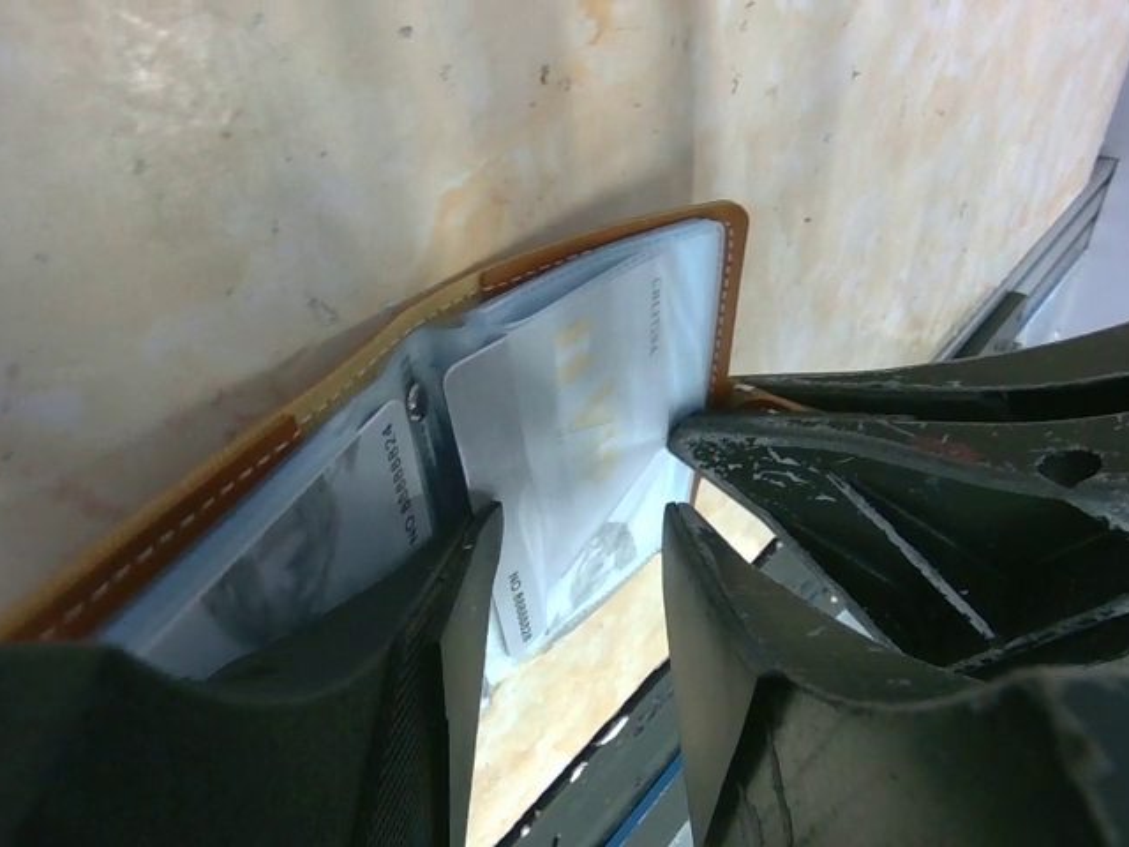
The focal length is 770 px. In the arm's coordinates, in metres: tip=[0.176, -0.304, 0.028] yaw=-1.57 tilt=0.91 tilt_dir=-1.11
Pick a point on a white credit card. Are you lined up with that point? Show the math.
White credit card: at (558, 397)
Where the gripper would land, going straight down: (531, 500)
Gap right in the picture ≈ 0.007 m
Gap up in the picture ≈ 0.021 m
Picture right, in the arm's axes = (cos(yaw), sin(yaw)) = (cos(-1.57), sin(-1.57)) = (0.001, -1.000)
Picture up, in the arm's axes = (-sin(yaw), cos(yaw)) = (1.000, 0.001)
Move = gap right × picture right + gap up × picture up = 0.007 × (0.001, -1.000) + 0.021 × (1.000, 0.001) = (0.021, -0.007) m
New position = tip + move = (0.176, -0.304) + (0.021, -0.007) = (0.197, -0.311) m
Length of the move = √(0.021² + (-0.007)²) = 0.022 m
Lined up (within 0.02 m)? 0.022 ≥ 0.02, so no
